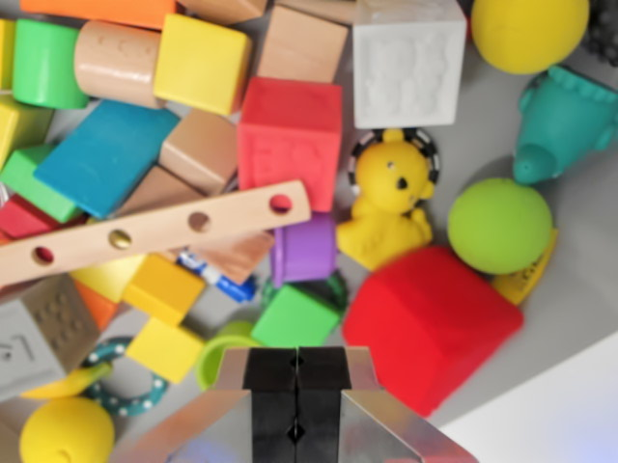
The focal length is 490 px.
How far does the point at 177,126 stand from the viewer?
0.304m

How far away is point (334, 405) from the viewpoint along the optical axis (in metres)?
0.101

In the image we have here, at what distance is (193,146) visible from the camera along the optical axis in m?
0.303

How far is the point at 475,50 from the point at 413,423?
277mm

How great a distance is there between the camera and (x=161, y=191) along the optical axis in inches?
12.27

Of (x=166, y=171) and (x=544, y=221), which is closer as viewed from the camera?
(x=544, y=221)

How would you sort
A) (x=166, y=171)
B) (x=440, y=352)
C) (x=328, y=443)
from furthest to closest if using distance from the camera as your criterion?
(x=166, y=171)
(x=440, y=352)
(x=328, y=443)

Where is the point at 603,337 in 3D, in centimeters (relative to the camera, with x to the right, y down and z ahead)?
(17.6, 6.4, 30.2)

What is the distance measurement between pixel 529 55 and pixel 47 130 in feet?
0.981

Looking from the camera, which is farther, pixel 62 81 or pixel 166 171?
pixel 166 171

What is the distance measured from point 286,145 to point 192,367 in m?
0.206

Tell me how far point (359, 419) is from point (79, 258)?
259mm

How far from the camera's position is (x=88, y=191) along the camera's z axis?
0.280 m

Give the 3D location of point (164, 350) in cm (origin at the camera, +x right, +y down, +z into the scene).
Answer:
(-10.8, 8.5, 35.2)

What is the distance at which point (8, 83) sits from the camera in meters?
0.285

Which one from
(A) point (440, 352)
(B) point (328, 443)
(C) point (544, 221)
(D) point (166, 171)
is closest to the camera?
(B) point (328, 443)

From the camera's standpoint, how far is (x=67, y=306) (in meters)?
0.324

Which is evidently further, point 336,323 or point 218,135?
point 336,323

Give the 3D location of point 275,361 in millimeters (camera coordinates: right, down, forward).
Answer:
(-9, 29, 109)

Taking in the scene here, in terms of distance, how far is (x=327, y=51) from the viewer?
28.0 cm

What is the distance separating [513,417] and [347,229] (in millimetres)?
217

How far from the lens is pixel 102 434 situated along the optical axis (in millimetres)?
354

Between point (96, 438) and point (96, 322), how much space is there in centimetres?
8.3
